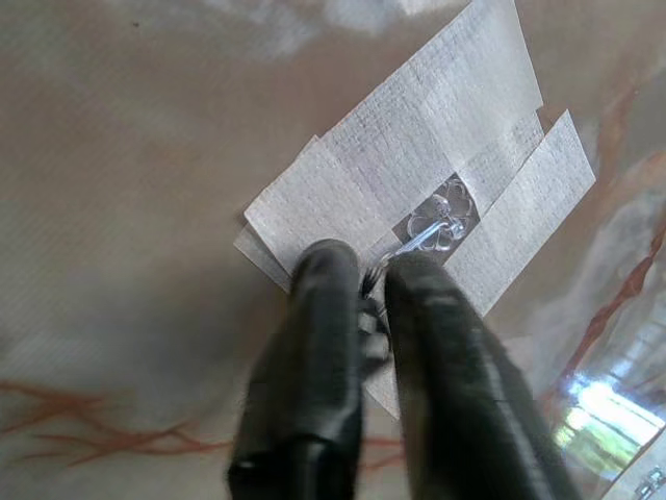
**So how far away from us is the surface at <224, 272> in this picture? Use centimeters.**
around 10.0 cm

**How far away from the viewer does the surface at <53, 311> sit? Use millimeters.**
around 86 mm

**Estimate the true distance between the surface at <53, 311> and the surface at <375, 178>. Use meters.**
around 0.079 m

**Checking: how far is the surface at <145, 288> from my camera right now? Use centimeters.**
around 9.2 cm

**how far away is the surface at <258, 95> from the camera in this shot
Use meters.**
around 0.091 m

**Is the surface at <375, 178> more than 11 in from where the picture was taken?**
no

